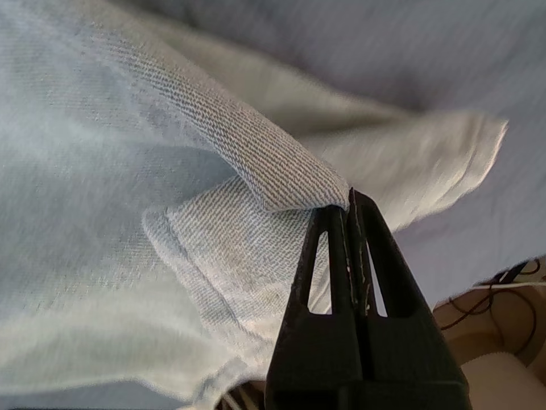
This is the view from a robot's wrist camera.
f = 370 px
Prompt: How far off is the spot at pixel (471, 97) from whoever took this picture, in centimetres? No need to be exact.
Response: 26 centimetres

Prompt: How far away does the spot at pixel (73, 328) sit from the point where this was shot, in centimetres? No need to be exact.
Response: 24 centimetres

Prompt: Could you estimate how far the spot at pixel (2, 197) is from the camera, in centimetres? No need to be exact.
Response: 21 centimetres

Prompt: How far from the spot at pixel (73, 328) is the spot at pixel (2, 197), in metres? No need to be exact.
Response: 0.09 metres

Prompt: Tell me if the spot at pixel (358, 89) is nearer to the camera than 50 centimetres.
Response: yes

